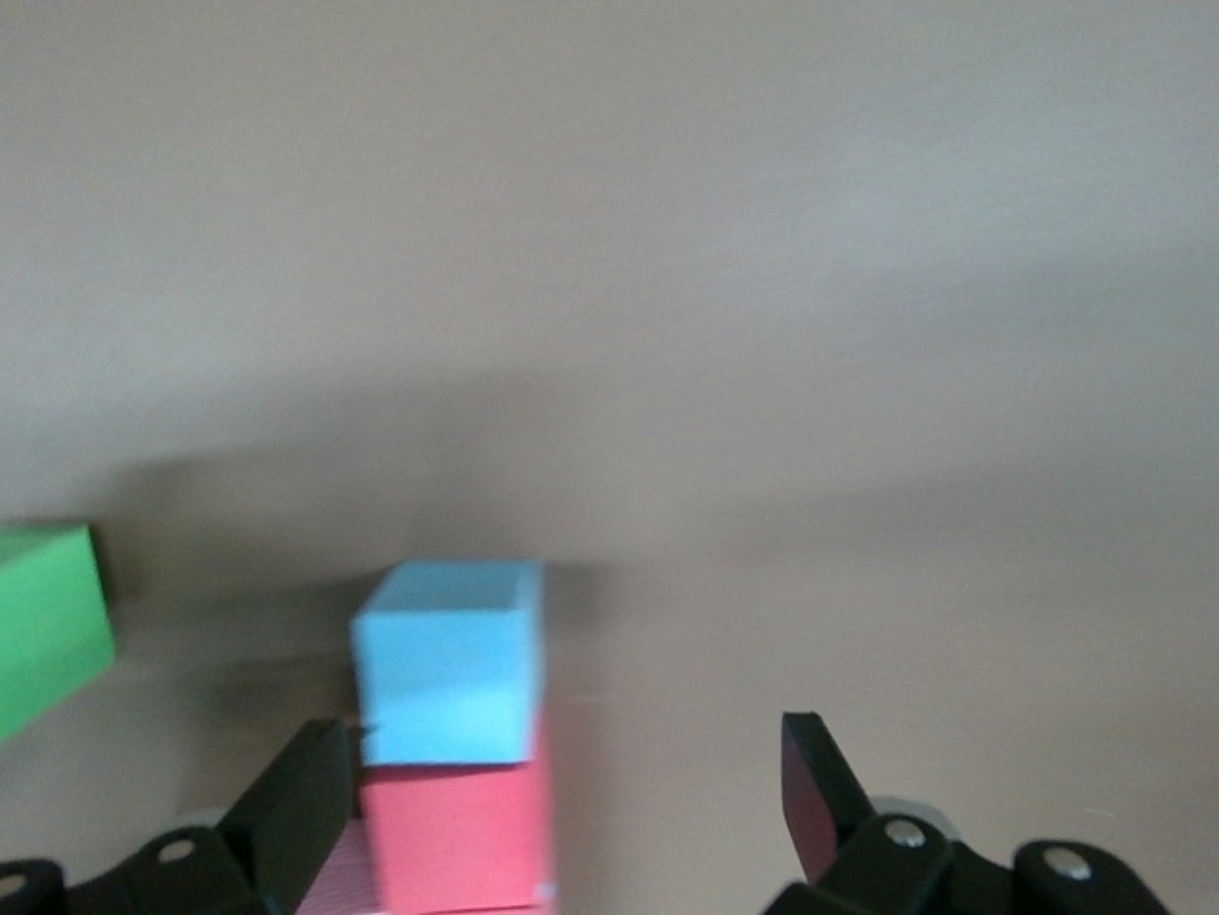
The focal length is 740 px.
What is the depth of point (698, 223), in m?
0.300
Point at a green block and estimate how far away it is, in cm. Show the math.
Position in the image: (48, 622)
Opposite edges: (58, 523), (58, 702)
Apparent span = 702 - 523 = 179 px
True span ≈ 7.4 cm
Distance = focal length × true span / apparent span = 740 × 7.4 / 179 = 30.6 cm
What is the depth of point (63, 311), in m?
0.302
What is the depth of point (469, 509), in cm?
32.1
